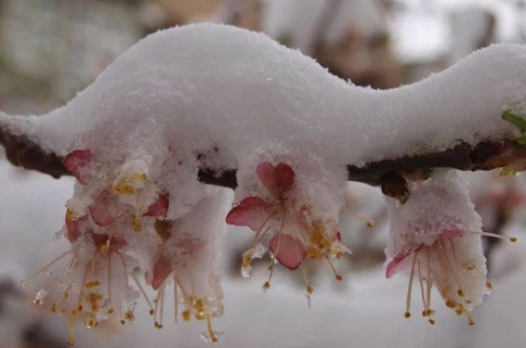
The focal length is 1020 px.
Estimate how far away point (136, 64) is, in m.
0.215
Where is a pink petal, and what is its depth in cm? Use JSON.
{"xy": [249, 212], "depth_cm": 19.6}
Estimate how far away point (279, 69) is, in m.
0.206
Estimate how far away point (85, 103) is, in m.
0.216
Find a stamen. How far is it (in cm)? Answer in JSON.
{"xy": [410, 289], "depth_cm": 20.9}
